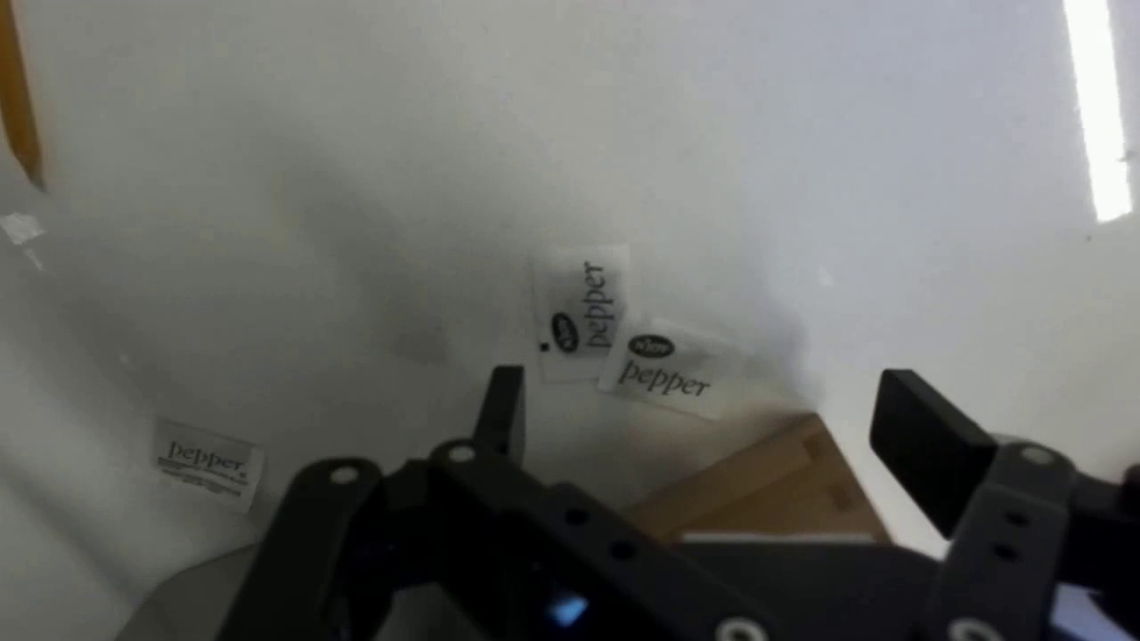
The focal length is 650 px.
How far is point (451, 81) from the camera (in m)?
0.154
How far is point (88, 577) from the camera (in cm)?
22.7
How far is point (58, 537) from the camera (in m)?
0.220
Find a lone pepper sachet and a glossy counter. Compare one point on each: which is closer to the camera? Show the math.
Lone pepper sachet: pixel (209, 466), depth ≈ 20.6 cm
Glossy counter: pixel (802, 133), depth ≈ 15.7 cm
Comparison: 15.7 < 20.6
Closer to the camera: glossy counter
